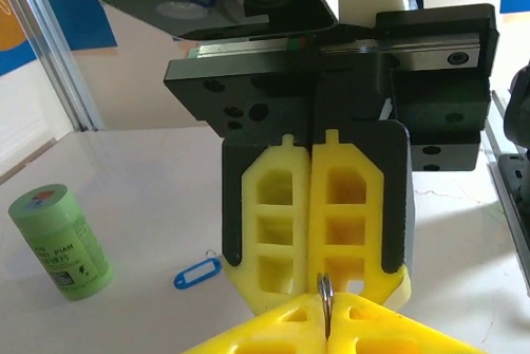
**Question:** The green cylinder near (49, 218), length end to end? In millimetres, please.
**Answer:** 113mm

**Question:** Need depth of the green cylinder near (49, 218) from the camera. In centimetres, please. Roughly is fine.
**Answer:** 36cm

